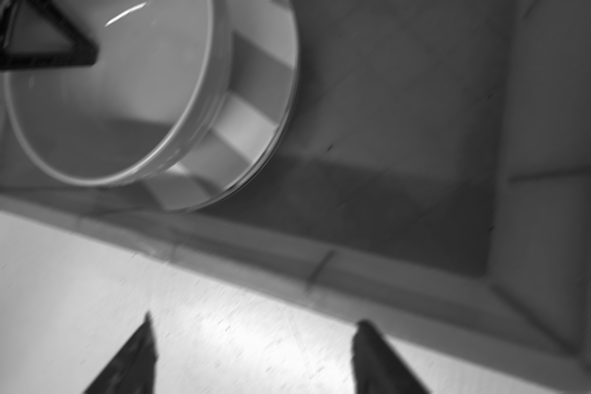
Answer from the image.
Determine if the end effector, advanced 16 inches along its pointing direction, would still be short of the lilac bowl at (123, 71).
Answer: nope
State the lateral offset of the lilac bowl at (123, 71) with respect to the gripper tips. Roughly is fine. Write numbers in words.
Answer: four inches left
